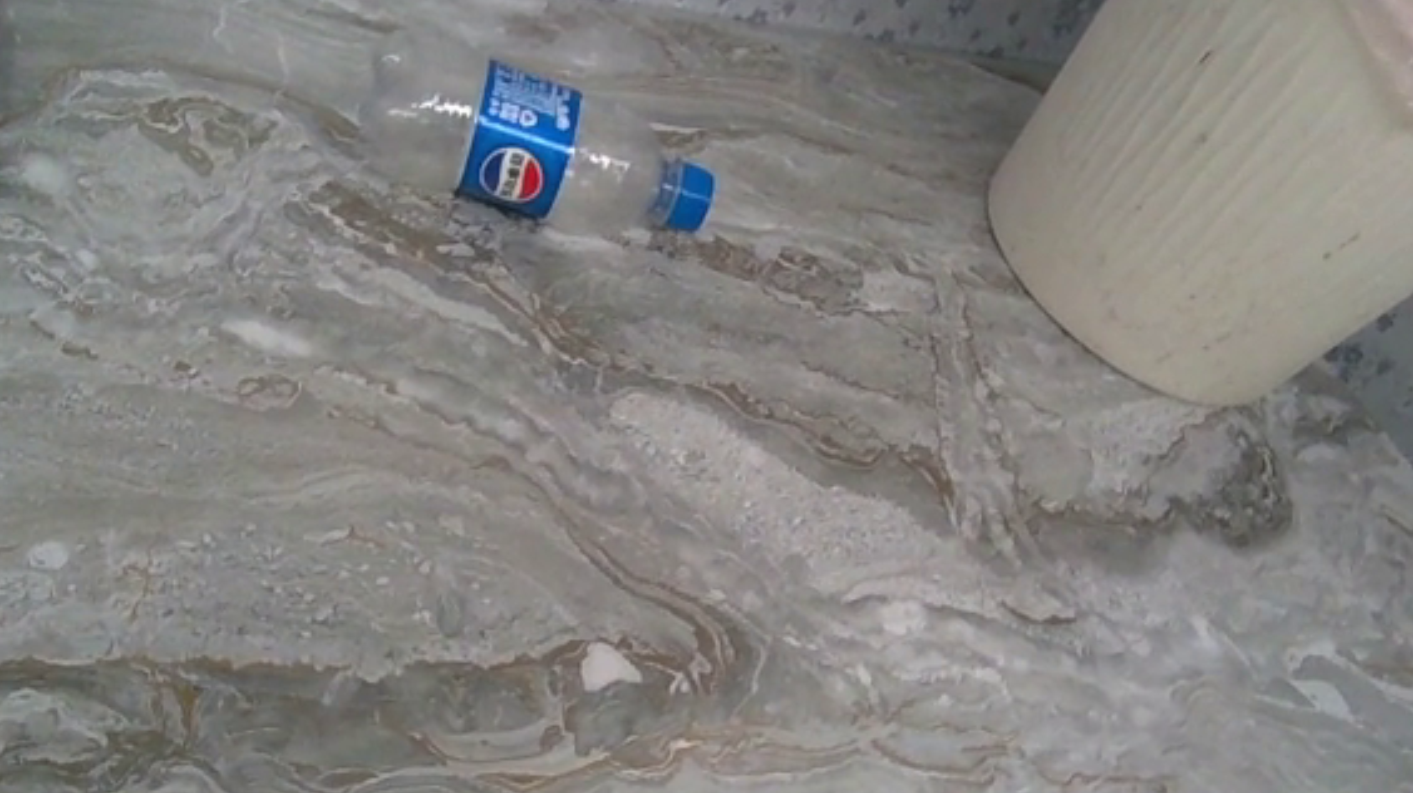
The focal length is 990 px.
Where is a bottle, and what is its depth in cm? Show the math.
Position in the image: (463, 124)
Edge pixels: (372, 95), (711, 196)
Apparent span = sqrt((711 - 372)**2 + (196 - 95)**2) = 354 px
True span ~ 15.4 cm
Distance = focal length * true span / apparent span = 990 * 15.4 / 354 = 43.1 cm
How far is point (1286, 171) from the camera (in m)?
0.448
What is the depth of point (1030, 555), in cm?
45.3
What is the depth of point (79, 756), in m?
0.272
